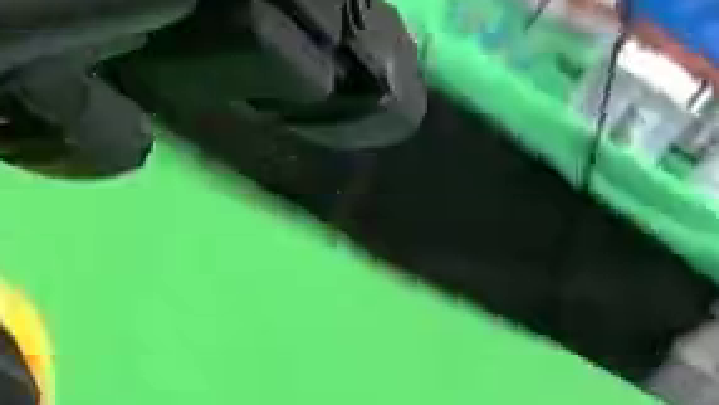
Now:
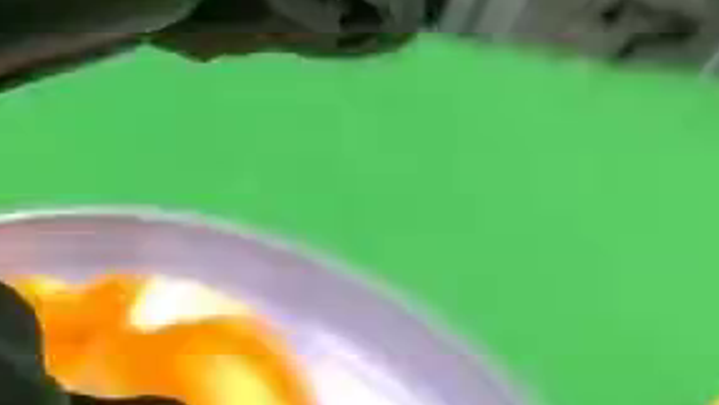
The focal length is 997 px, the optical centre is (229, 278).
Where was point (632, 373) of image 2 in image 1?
out of view
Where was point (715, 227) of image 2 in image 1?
out of view
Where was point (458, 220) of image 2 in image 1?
out of view
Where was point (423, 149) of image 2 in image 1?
out of view
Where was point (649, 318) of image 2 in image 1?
out of view
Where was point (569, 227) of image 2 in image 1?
out of view
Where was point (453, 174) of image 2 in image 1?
out of view
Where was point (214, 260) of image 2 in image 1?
out of view
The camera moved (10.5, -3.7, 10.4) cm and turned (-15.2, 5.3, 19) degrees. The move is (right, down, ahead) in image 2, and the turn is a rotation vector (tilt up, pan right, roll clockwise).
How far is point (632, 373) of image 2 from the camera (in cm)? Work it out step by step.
In image 1: out of view, so can't triangulate
Depth ≈ 33.2 cm
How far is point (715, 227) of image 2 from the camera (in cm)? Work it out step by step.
In image 1: out of view, so can't triangulate
Depth ≈ 44.7 cm
